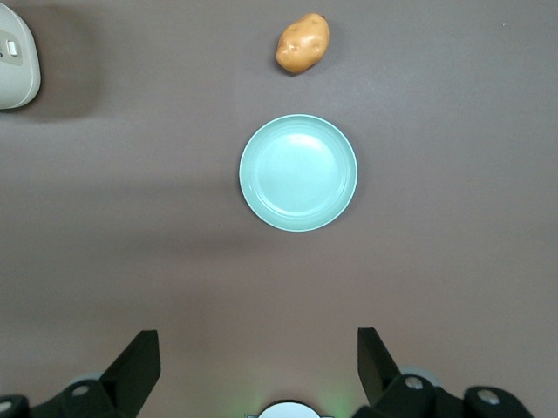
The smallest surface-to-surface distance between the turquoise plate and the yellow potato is 6 cm.
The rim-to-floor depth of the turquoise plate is 1 cm.
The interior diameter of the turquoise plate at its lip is 18 cm.
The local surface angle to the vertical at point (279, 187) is 89 deg.
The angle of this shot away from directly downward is 13 deg.
